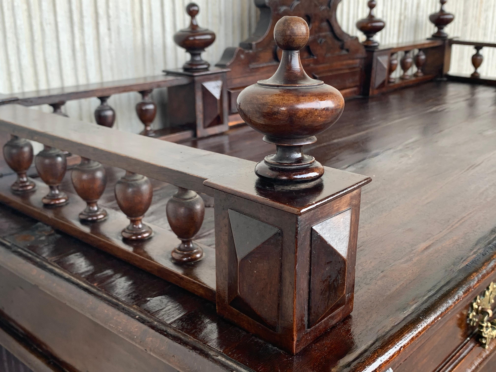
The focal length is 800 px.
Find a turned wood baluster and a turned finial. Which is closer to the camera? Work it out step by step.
Turned wood baluster: pixel (185, 224), depth ≈ 63.1 cm
Turned finial: pixel (290, 108), depth ≈ 50.8 cm
Depths: 50.8 < 63.1
Closer to the camera: turned finial
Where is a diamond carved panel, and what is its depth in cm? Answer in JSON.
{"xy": [257, 268], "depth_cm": 54.7}
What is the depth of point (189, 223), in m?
0.63
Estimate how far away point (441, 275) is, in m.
0.64
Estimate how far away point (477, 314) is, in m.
0.72
